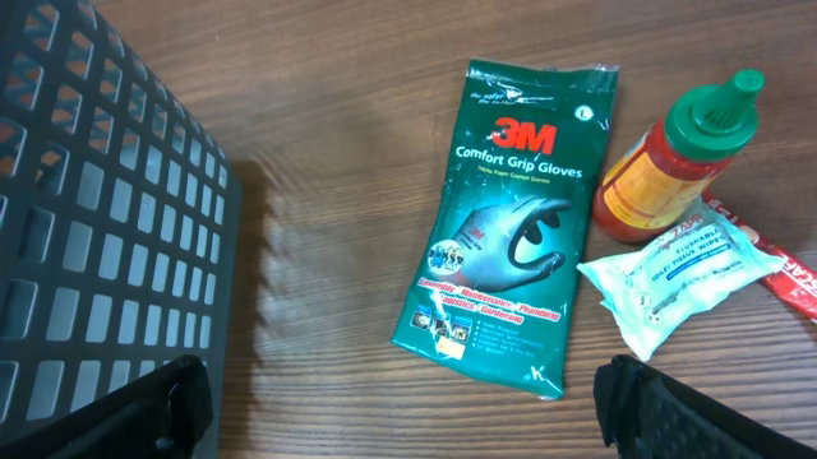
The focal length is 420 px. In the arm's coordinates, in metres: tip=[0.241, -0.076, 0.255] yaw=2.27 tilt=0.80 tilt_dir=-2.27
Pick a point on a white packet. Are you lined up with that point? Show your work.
White packet: pixel (661, 282)
Spot straight below the gripper: (465, 374)
Offset right in the picture ≈ 0.148 m
Offset up in the picture ≈ 0.065 m
Picture right, in the arm's axes = (cos(yaw), sin(yaw)) = (cos(2.27), sin(2.27)) = (-0.644, 0.765)
Picture up, in the arm's axes = (-sin(yaw), cos(yaw)) = (-0.765, -0.644)
Move = offset right × picture right + offset up × picture up = 0.148 × (-0.644, 0.765) + 0.065 × (-0.765, -0.644) = (-0.145, 0.071) m
New position = tip + move = (0.241, -0.076) + (-0.145, 0.071) = (0.096, -0.005) m
Distance to move = √((-0.145)² + 0.071²) = 0.161 m
Lined up (within 0.02 m)? 0.161 ≥ 0.02, so no
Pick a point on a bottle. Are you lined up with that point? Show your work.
Bottle: pixel (684, 151)
Spot straight below the gripper: (465, 374)
Offset right in the picture ≈ 0.130 m
Offset up in the picture ≈ 0.116 m
Picture right, in the arm's axes = (cos(yaw), sin(yaw)) = (cos(2.27), sin(2.27)) = (-0.644, 0.765)
Picture up, in the arm's axes = (-sin(yaw), cos(yaw)) = (-0.765, -0.644)
Move = offset right × picture right + offset up × picture up = 0.130 × (-0.644, 0.765) + 0.116 × (-0.765, -0.644) = (-0.172, 0.025) m
New position = tip + move = (0.241, -0.076) + (-0.172, 0.025) = (0.069, -0.051) m
Distance to move = √((-0.172)² + 0.025²) = 0.174 m
Lined up (within 0.02 m)? 0.174 ≥ 0.02, so no
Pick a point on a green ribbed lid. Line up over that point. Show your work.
Green ribbed lid: pixel (710, 125)
Spot straight below the gripper: (465, 374)
Offset right in the picture ≈ 0.138 m
Offset up in the picture ≈ 0.123 m
Picture right, in the arm's axes = (cos(yaw), sin(yaw)) = (cos(2.27), sin(2.27)) = (-0.644, 0.765)
Picture up, in the arm's axes = (-sin(yaw), cos(yaw)) = (-0.765, -0.644)
Move = offset right × picture right + offset up × picture up = 0.138 × (-0.644, 0.765) + 0.123 × (-0.765, -0.644) = (-0.183, 0.026) m
New position = tip + move = (0.241, -0.076) + (-0.183, 0.026) = (0.058, -0.050) m
Distance to move = √((-0.183)² + 0.026²) = 0.185 m
Lined up already (within 0.02 m)? 0.185 ≥ 0.02, so no
